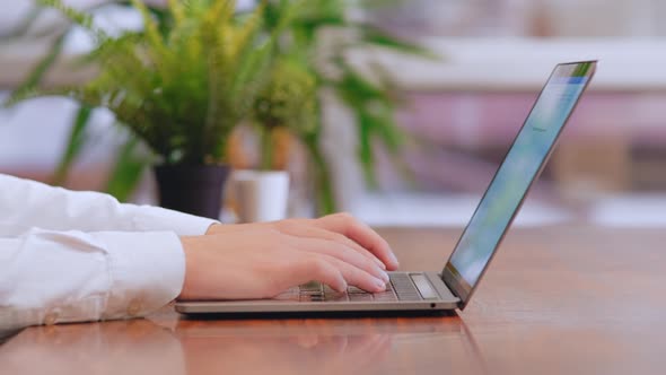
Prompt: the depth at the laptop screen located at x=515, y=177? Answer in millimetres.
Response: About 1099 mm.

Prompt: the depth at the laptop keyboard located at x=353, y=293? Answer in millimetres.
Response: About 1115 mm.

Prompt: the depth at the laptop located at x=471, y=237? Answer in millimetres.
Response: About 1163 mm.

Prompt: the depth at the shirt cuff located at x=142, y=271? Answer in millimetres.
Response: About 1070 mm.

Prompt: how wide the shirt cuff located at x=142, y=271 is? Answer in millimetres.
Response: About 72 mm.

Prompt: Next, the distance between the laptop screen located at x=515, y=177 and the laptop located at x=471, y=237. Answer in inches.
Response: About 3.4 in.

